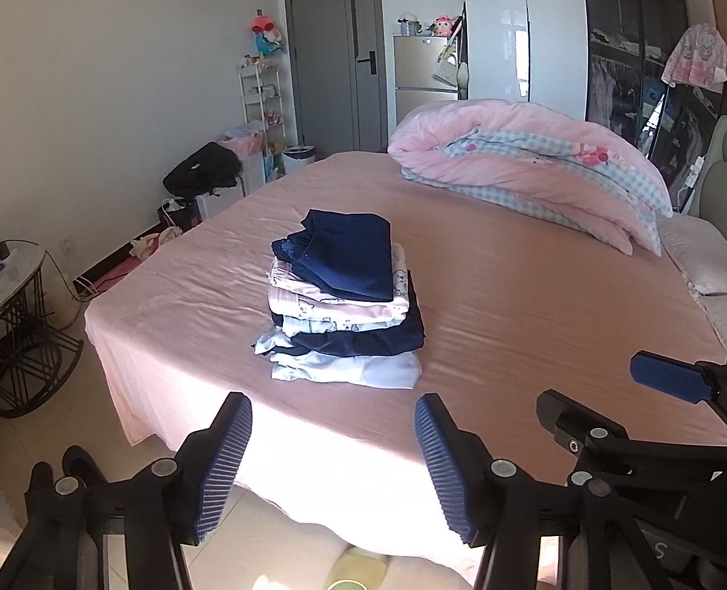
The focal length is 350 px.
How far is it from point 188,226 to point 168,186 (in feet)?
1.027

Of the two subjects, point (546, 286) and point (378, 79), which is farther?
point (378, 79)

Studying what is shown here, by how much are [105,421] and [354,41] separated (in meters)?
3.028

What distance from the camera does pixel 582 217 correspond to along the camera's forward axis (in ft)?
3.075

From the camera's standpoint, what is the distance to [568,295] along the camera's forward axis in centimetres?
68.3

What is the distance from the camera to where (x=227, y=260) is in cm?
79.1

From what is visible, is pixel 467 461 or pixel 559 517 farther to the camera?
pixel 467 461

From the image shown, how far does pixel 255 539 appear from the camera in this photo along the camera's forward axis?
675 mm

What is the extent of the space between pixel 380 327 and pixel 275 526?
24.11 inches

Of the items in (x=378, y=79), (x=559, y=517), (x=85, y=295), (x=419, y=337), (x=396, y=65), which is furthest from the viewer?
(x=378, y=79)

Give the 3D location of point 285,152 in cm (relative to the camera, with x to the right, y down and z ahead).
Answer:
(-58.3, -111.8, 254.6)

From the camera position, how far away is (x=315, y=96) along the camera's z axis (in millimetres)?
2744

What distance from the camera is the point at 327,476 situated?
0.493 metres

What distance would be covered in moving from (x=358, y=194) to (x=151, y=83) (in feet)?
5.335

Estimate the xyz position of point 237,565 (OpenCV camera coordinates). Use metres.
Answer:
(-0.282, 0.635, 0.612)

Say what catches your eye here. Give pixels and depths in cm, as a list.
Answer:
- rolled pink quilt (536, 157): 94.8 cm
- bed (536, 305): 65.5 cm

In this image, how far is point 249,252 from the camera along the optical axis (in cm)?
82.0

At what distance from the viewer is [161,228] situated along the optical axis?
195.2 centimetres
